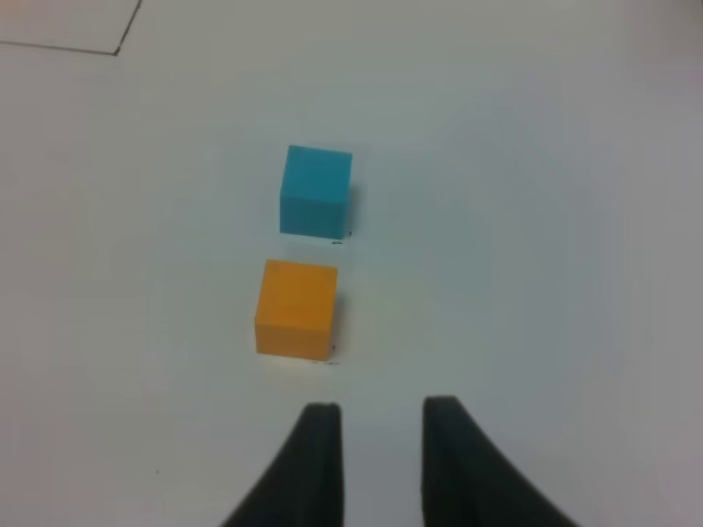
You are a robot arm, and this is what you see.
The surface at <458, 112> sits 497 mm from the camera.
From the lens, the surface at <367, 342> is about 384 mm away.
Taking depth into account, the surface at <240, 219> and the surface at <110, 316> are 100 mm apart.
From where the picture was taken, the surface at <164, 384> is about 362 mm away.
